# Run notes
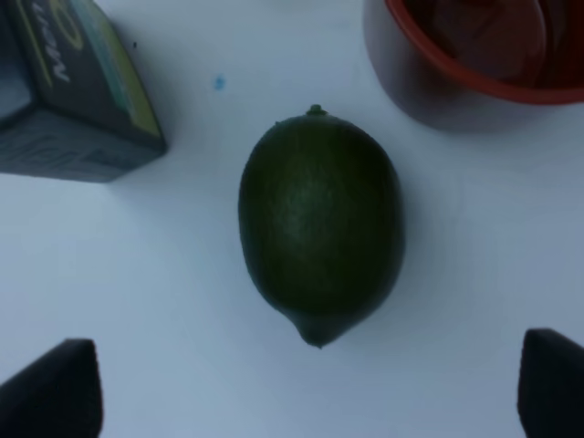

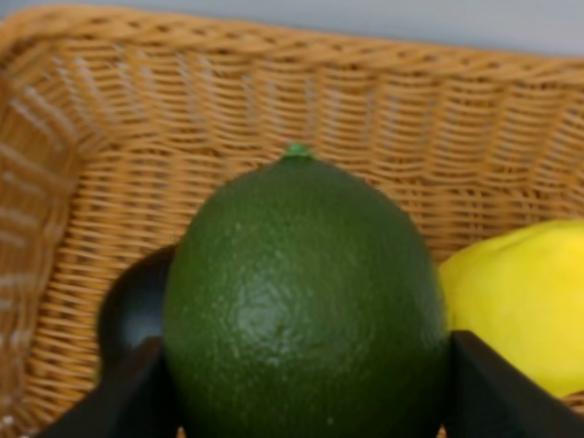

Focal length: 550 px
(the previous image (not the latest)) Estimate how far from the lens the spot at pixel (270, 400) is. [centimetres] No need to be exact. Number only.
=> 23
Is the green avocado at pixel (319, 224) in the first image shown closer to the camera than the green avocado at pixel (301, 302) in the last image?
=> no
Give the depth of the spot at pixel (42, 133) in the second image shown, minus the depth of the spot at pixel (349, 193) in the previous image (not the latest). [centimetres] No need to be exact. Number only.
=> 6
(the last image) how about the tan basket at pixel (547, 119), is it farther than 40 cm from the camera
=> no
